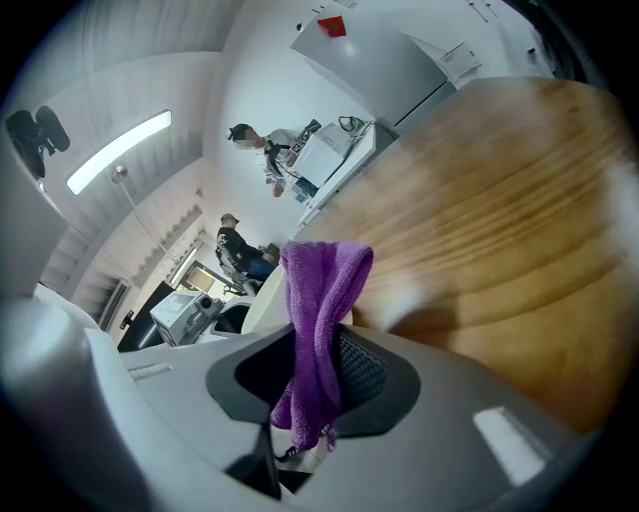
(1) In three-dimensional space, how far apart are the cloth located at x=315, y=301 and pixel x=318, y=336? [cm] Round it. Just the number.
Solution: 2
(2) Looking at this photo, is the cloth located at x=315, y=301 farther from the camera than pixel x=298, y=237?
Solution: Nope.
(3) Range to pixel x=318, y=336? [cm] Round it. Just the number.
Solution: 9
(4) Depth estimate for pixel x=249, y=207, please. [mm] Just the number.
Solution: 2838
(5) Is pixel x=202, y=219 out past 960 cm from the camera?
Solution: Nope.
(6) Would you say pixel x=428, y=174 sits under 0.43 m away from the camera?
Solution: Yep.
